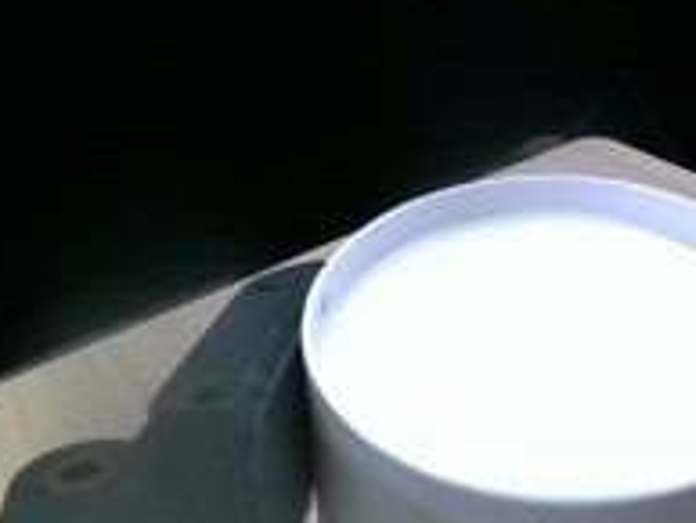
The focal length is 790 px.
Pixel (441, 481) sits 0.063 m from the camera.
The top cup at (560, 362) lies at roughly 0.075 m from the camera.
The distance between the lens and pixel (614, 434) is 0.065 m.
The distance between the lens and pixel (492, 304) is 0.084 m.
The depth at pixel (261, 506) is 0.072 m.
A straight line from pixel (391, 423) to the top cup at (560, 362) would be 0.018 m long.
The range from the camera to pixel (171, 438) is 0.071 m.
